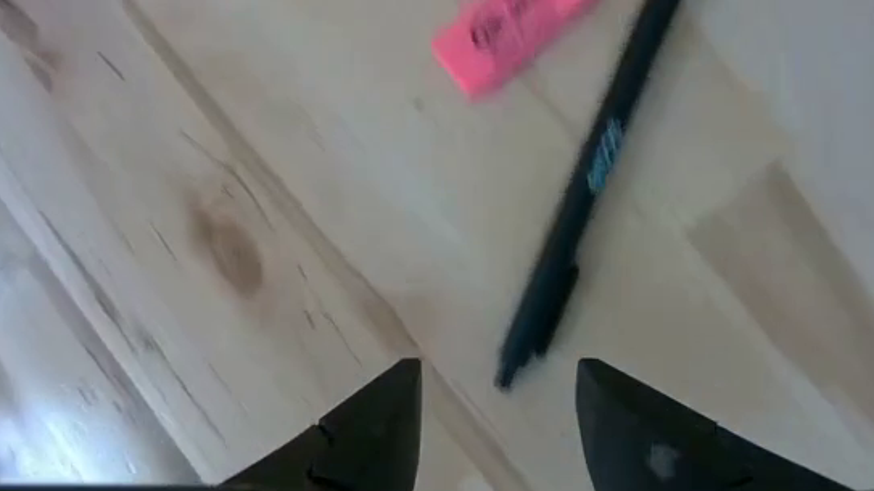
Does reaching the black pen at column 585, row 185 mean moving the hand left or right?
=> right
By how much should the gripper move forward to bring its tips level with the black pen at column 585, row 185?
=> 54 millimeters
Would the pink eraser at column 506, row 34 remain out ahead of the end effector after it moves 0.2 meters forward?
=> nope
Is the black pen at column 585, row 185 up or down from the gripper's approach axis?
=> up
